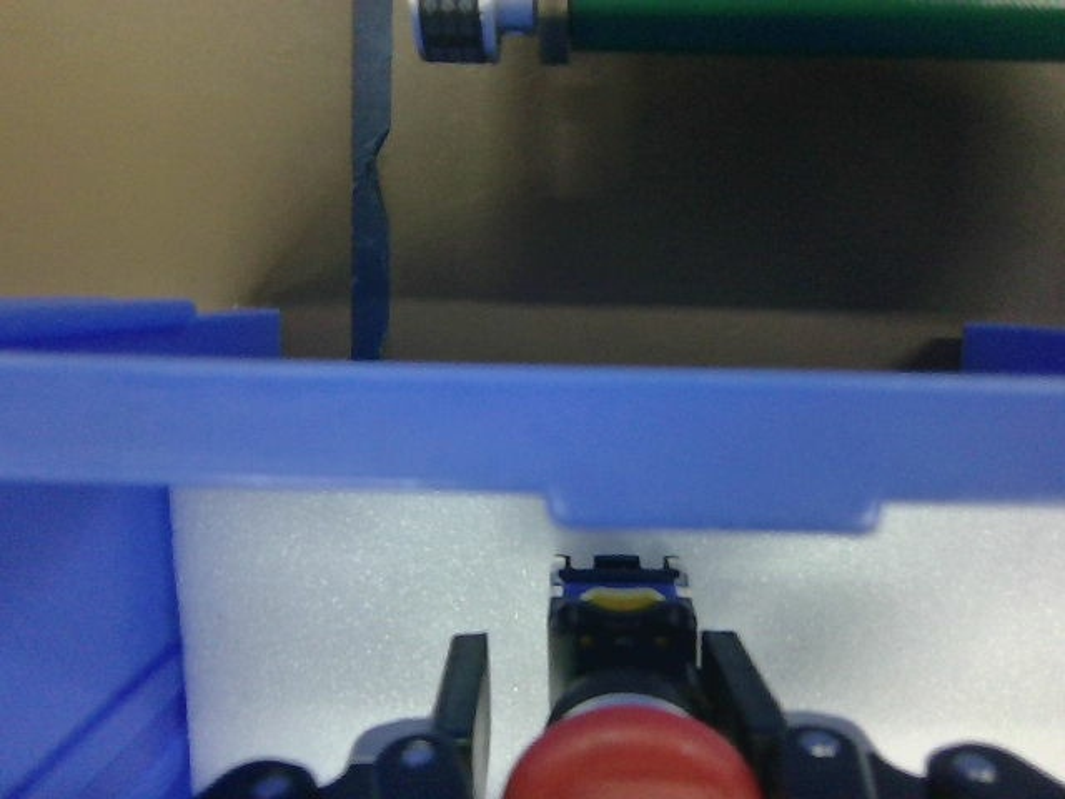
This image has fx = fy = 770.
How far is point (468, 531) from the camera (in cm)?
18.7
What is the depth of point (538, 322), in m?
0.206
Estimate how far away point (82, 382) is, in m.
0.070
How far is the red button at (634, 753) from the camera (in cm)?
11.6
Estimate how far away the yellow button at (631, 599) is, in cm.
15.4
